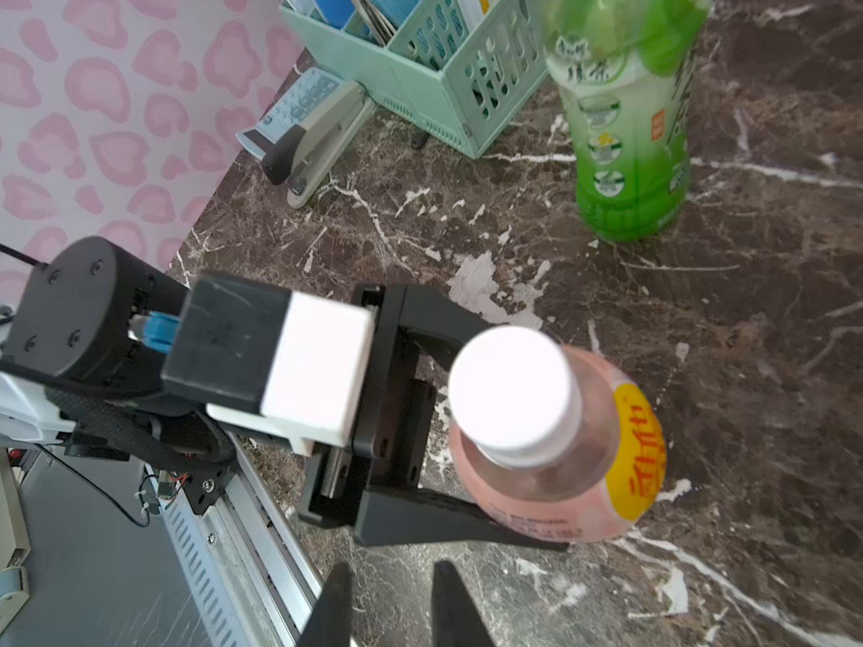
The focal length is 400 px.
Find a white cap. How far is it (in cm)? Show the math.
Location: (515, 397)
Endpoints: (457, 423), (572, 372)
Apparent size = sqrt((572 - 457)^2 + (423 - 372)^2) = 126 px
Real size: about 2.9 cm
Distance from the camera = focal length * real size / apparent size = 400 * 2.9 / 126 = 9.2 cm
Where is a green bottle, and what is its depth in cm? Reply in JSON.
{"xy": [619, 38], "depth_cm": 16.7}
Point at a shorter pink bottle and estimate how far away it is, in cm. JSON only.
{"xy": [555, 433], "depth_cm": 9.4}
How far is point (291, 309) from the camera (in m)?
0.090
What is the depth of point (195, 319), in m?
0.093
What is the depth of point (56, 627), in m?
0.523
